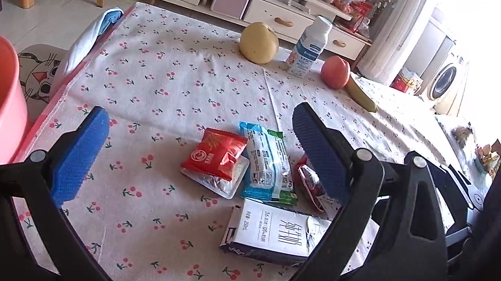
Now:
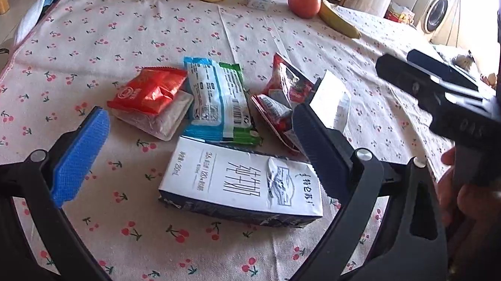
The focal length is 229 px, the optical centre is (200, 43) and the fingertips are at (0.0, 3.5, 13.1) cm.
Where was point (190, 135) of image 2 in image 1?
[249, 195]
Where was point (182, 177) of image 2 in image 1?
[250, 232]
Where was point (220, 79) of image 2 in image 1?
[272, 147]
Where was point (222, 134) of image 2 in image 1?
[271, 195]
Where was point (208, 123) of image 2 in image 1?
[263, 186]
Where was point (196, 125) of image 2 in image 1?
[253, 187]
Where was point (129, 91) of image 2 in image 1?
[203, 155]
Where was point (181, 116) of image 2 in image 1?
[240, 178]
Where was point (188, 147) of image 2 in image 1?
[252, 207]
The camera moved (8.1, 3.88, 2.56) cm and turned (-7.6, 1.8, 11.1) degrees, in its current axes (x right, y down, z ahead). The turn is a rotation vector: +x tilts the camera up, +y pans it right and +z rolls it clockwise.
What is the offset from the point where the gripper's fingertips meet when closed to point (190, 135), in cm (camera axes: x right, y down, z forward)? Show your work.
In image 1: (249, 195)
Lens distortion: too large to triangulate
Depth by eye ~ 19.9 cm
Right of the camera ~ -0.9 cm
Down from the camera ~ 8.5 cm
From the fingertips = (right, down, depth) - fingertips = (-0.9, 8.5, 19.9) - (0.0, 3.5, 13.1) = (-0.9, 5.0, 6.8) cm
Between the fingers? no
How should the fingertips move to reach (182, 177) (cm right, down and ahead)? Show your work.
In image 1: (250, 232)
Lens distortion: too large to triangulate
Depth by eye ~ 14.2 cm
Right of the camera ~ -1.3 cm
Down from the camera ~ 9.6 cm
From the fingertips = (right, down, depth) - fingertips = (-1.3, 9.6, 14.2) - (0.0, 3.5, 13.1) = (-1.3, 6.1, 1.1) cm
Between the fingers? no
